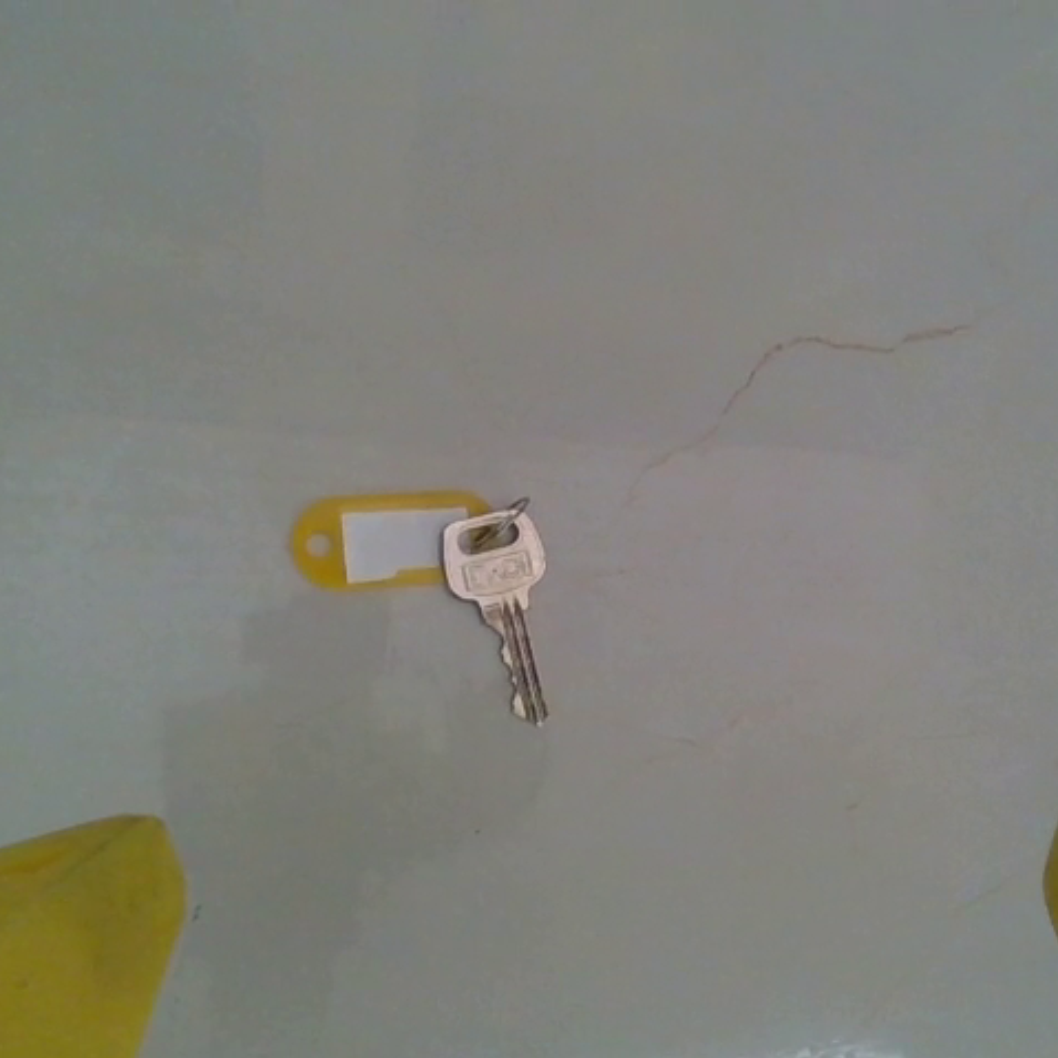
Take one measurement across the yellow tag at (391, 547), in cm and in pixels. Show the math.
Actual span ≈ 2.2 cm
Edges: (388, 496), (394, 586)
Span in the image = √((394 − 388)² + (586 − 496)²) = 90 px
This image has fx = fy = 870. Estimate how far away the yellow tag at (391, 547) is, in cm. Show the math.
Distance = focal length × actual span ÷ span in the image = 870 × 2.2 ÷ 90 = 21.3 cm
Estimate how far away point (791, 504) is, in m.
0.24
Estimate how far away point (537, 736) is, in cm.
21.3
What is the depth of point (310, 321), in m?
0.21
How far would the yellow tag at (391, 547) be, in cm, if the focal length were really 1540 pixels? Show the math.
Distance = focal length × actual span ÷ span in the image = 1540 × 2.2 ÷ 90 = 37.6 cm
